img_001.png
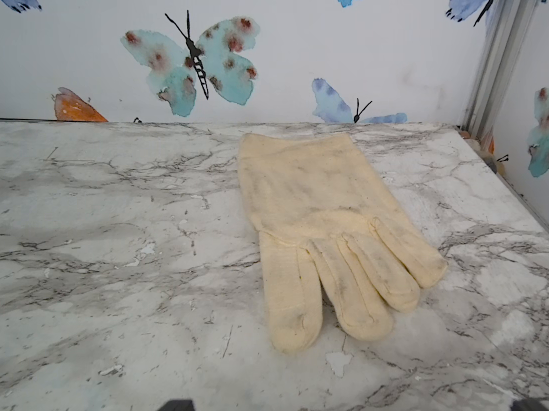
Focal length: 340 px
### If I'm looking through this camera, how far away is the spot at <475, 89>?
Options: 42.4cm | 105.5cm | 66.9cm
42.4cm

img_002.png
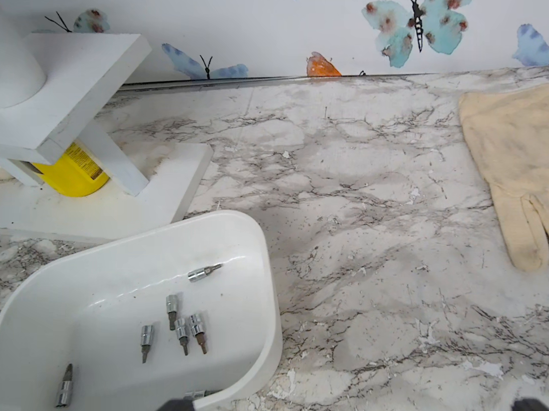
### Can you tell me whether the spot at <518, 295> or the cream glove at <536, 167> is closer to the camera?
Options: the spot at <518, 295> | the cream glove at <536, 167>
the spot at <518, 295>

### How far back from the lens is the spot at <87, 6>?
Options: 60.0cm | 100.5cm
60.0cm

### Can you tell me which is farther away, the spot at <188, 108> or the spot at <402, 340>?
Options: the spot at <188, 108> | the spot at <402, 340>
the spot at <188, 108>

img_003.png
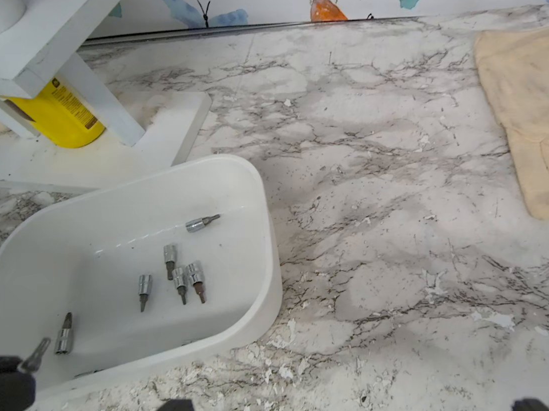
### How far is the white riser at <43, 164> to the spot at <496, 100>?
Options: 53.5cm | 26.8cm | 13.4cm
53.5cm

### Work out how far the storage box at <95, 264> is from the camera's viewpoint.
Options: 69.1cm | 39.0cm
39.0cm

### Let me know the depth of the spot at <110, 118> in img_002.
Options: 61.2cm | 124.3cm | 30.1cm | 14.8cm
61.2cm

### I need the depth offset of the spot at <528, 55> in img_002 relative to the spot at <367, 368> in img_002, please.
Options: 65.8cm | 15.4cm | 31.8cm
15.4cm

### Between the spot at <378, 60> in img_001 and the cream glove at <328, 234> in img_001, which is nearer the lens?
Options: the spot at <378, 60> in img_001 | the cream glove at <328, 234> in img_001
the cream glove at <328, 234> in img_001

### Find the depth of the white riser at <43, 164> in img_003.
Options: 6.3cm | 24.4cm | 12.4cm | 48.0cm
48.0cm

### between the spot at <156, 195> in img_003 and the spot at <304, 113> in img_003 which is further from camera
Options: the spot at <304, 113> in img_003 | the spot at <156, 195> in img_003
the spot at <304, 113> in img_003

